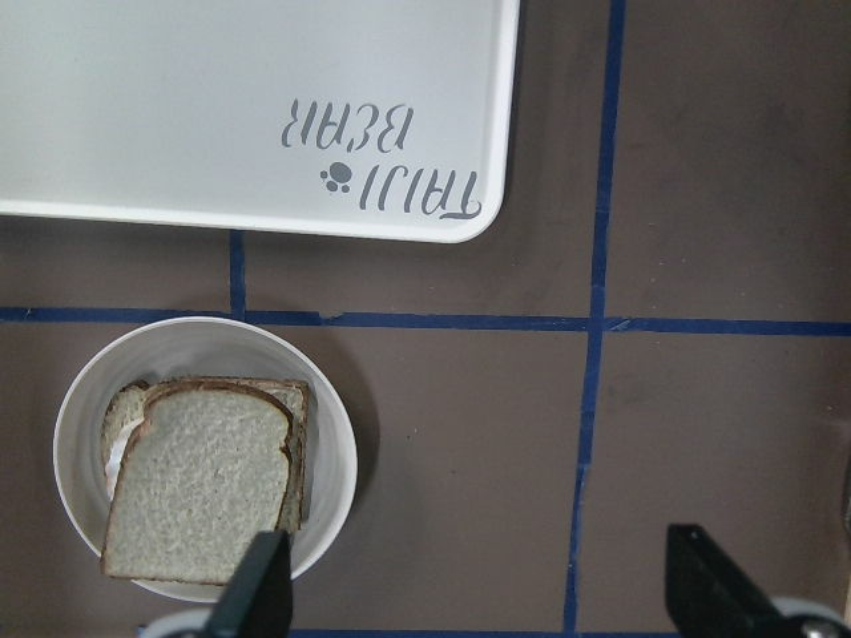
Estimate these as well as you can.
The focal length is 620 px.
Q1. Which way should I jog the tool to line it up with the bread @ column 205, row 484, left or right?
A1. left

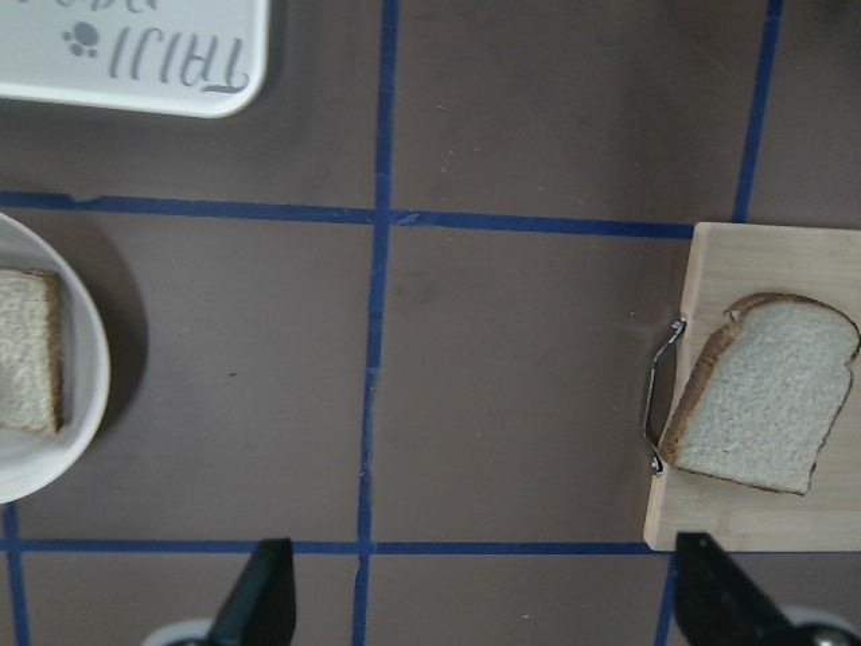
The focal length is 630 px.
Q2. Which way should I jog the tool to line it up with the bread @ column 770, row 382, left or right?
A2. right

